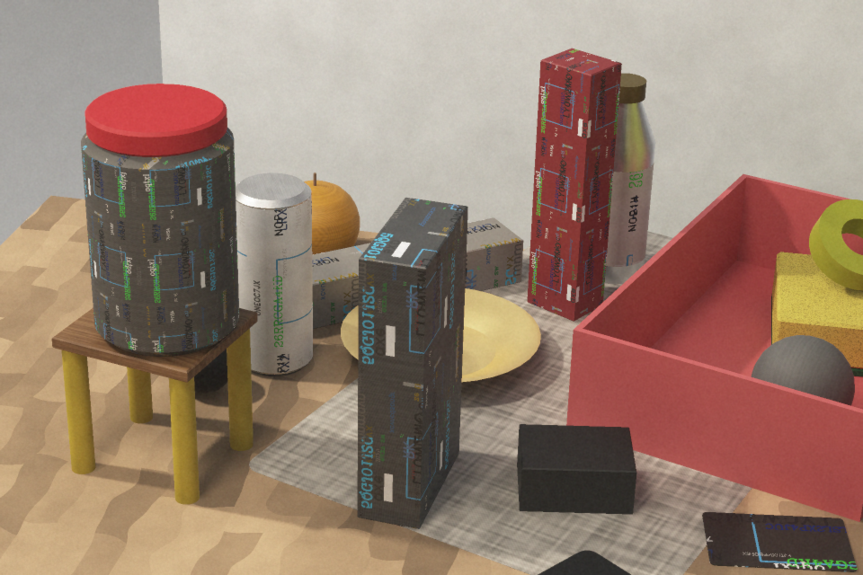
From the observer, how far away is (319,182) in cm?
133.3

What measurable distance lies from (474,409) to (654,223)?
0.573 metres

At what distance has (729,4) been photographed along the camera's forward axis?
1571 mm

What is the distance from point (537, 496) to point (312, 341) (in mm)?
231

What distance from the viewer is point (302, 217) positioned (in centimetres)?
114.6

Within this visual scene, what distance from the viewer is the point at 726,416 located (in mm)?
1073

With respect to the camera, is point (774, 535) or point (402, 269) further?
point (774, 535)

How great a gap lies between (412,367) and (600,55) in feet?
2.314

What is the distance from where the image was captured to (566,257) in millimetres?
1258

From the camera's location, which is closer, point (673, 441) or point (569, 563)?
point (569, 563)

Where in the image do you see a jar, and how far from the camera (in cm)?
(161, 218), 97.4 cm

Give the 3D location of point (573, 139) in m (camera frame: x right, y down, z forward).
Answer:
(0.100, -0.104, 1.216)

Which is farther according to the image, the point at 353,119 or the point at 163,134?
the point at 353,119

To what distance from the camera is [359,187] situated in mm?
1733

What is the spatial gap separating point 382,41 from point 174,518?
731 mm

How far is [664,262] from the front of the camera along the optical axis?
47.90 inches

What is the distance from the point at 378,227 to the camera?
1.749 metres

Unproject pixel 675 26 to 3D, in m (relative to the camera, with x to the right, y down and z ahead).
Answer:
(0.225, -0.241, 1.590)
